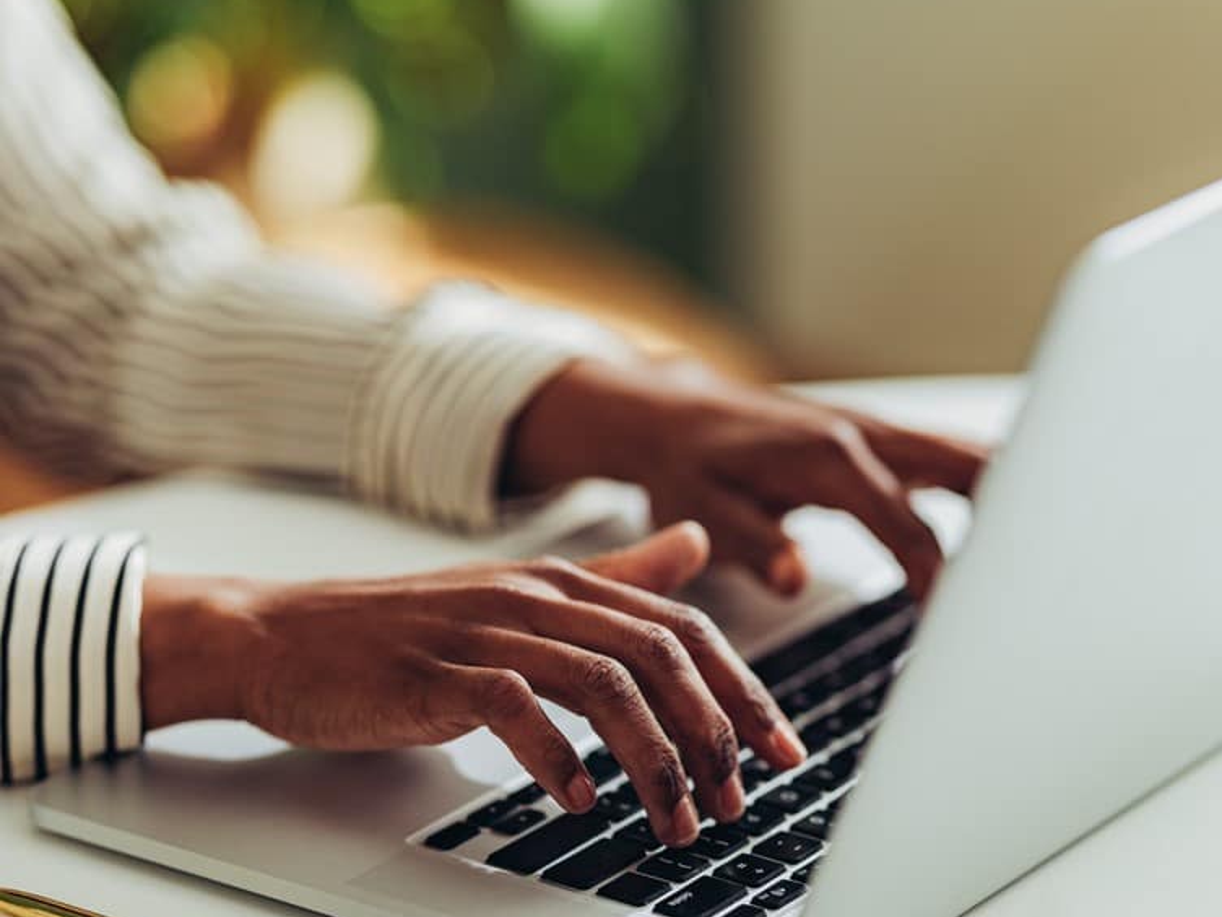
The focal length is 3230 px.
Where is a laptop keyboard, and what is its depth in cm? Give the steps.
Pixel: (736, 849)
Endpoints: (551, 883), (907, 649)
Size in the image = sqrt((907 - 551)^2 + (883 - 649)^2) = 426 px
Physical size: about 12.6 cm
Depth = focal length * physical size / size in the image = 3230 * 12.6 / 426 = 95.5 cm
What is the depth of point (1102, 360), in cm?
80.1
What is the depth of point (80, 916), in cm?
91.0
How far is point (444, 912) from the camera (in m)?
0.903
